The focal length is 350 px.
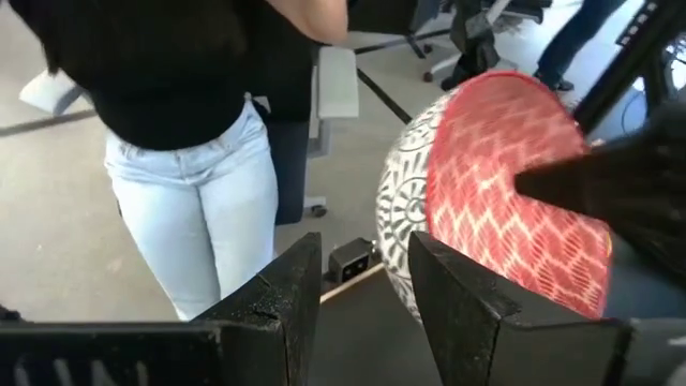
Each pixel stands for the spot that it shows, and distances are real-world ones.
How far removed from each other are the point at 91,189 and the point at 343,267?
1451mm

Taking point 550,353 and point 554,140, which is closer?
point 550,353

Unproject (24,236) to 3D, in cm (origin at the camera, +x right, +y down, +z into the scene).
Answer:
(-116.4, 16.2, 125.8)

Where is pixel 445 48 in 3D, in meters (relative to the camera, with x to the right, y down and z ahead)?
(0.712, -0.993, 2.403)

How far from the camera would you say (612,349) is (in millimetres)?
38

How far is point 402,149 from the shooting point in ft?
0.459

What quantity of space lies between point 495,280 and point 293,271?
4.3 cm

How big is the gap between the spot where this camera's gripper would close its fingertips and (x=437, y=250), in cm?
2.5

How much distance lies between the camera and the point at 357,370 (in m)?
0.381

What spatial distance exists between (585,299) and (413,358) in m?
0.268

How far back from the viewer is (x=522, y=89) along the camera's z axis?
15.3 centimetres

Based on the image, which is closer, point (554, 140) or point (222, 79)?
point (554, 140)

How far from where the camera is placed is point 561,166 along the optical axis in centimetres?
16.7

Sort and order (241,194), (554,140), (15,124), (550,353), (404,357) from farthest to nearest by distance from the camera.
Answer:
(15,124) > (241,194) > (404,357) > (554,140) > (550,353)

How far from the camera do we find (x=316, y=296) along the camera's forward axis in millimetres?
94

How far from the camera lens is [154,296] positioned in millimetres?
1155

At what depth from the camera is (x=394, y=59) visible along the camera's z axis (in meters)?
2.270

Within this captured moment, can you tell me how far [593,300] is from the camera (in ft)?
0.545

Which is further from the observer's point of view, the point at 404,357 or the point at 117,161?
the point at 117,161

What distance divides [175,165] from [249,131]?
6.78 inches

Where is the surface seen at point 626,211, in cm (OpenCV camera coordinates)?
(12.4, 0.9, 15.0)

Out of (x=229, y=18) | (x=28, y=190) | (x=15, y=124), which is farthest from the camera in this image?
(x=15, y=124)

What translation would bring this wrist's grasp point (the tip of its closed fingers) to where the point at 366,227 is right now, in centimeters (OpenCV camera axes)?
(8.2, 12.3, 127.6)

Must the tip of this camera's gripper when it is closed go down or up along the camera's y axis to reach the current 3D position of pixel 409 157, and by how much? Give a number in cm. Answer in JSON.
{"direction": "up", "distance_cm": 3.2}

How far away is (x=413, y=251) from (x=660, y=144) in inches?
4.57

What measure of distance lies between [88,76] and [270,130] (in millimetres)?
439

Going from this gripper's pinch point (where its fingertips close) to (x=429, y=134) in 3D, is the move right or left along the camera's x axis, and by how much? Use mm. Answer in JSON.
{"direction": "right", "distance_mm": 22}
